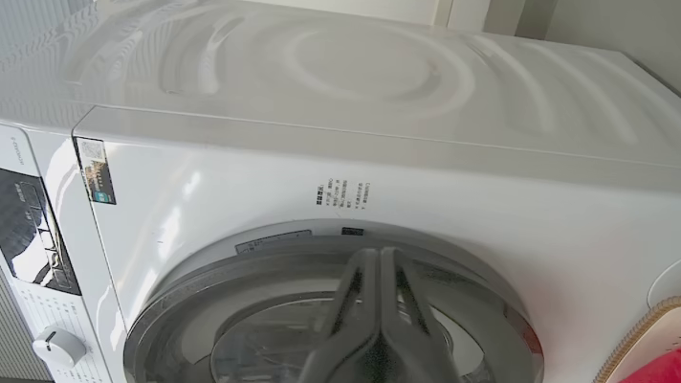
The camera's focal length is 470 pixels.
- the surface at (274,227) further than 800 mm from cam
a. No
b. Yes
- a
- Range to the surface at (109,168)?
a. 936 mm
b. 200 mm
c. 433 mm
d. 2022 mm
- c
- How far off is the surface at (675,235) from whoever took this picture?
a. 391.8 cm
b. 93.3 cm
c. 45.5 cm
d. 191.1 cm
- c
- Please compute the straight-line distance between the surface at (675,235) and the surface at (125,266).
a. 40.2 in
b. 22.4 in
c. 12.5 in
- b
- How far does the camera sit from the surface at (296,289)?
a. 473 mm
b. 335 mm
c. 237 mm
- a
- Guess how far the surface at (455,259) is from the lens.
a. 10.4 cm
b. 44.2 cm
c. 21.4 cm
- b
